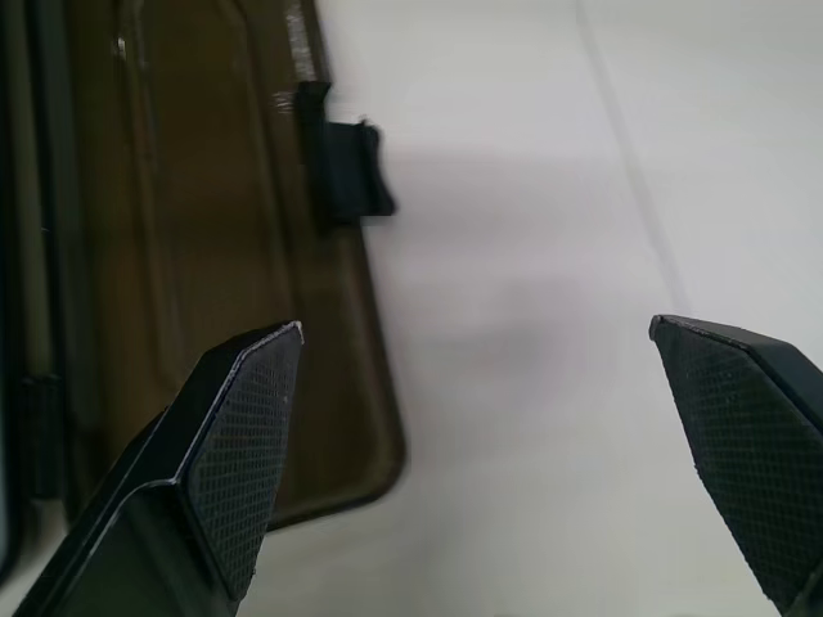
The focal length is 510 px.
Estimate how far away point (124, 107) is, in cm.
14.8
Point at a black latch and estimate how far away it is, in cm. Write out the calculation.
Pixel: (350, 192)
Edges: (303, 158), (379, 142)
Size in pixels = √((379 - 303)² + (158 - 142)²) = 78 px
Physical size ≈ 2.7 cm
Depth = focal length · physical size / size in pixels = 510 · 2.7 / 78 = 17.7 cm
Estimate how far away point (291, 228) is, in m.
0.157
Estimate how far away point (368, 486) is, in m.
0.136
